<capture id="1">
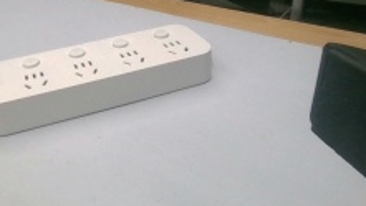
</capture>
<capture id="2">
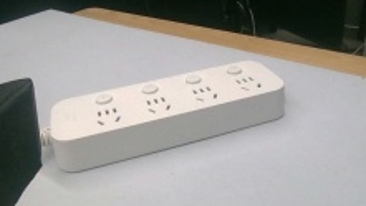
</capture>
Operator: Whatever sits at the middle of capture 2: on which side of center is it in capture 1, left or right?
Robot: left
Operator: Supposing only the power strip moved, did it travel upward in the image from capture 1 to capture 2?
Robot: no
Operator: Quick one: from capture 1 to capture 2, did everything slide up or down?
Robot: down
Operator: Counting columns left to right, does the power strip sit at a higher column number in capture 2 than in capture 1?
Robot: yes
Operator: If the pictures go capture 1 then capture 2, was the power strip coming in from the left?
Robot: yes
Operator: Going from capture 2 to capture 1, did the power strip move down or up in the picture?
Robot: up
